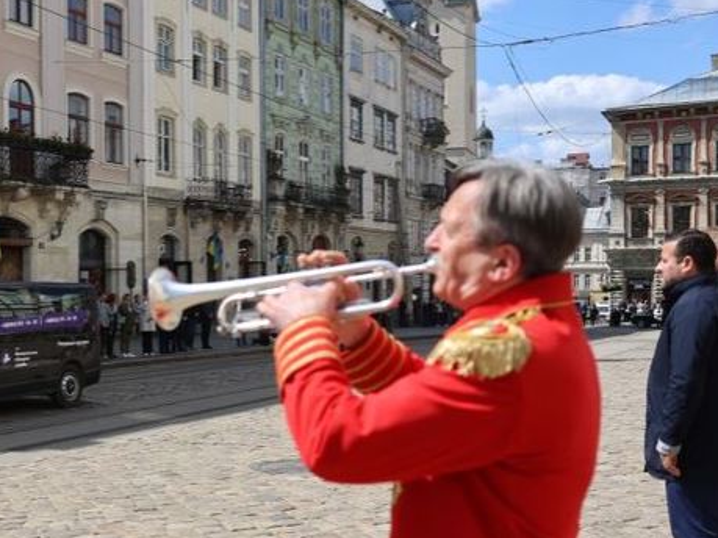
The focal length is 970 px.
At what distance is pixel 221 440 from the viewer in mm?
10615

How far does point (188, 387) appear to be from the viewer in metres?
16.5

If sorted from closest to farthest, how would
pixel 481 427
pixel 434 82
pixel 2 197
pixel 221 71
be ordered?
pixel 481 427
pixel 2 197
pixel 221 71
pixel 434 82

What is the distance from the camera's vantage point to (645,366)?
22406mm

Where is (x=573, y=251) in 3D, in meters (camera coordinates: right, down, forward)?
(0.44, -0.04, 2.09)

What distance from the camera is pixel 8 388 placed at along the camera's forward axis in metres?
13.0

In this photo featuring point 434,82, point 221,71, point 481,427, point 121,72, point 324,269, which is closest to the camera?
point 481,427

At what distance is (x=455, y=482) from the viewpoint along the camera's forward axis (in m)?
2.00

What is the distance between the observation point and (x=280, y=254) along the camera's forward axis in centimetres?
4042

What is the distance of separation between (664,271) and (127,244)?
91.8ft

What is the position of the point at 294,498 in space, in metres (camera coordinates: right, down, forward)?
(-0.51, 1.80, 7.63)

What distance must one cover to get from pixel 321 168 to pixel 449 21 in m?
23.4

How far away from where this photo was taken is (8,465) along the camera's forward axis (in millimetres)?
8999

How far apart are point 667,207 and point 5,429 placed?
6160 centimetres

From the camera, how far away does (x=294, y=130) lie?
4232 centimetres

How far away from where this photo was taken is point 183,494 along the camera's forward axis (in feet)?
25.2

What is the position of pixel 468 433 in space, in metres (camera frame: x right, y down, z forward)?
(0.20, 0.31, 1.83)

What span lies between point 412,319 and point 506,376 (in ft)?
148

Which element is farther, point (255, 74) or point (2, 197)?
point (255, 74)

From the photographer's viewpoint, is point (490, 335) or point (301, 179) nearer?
point (490, 335)

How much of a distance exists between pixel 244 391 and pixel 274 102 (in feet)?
86.3

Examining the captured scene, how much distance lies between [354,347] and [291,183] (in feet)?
127

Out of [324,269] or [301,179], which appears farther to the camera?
[301,179]
